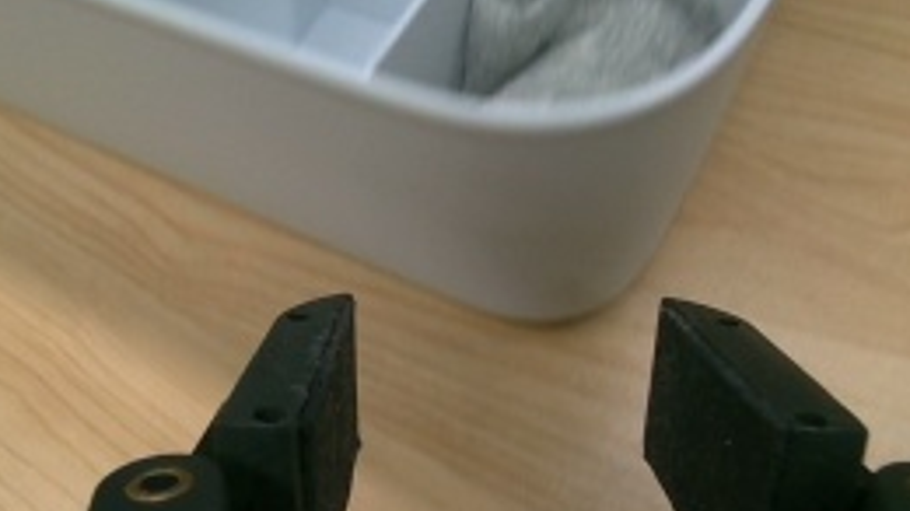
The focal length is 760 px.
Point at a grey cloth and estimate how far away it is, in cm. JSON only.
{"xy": [586, 22], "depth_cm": 16.3}
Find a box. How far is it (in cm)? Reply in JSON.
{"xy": [229, 43], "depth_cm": 11.8}
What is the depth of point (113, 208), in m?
0.204
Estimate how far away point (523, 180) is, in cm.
11.9
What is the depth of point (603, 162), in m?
0.115
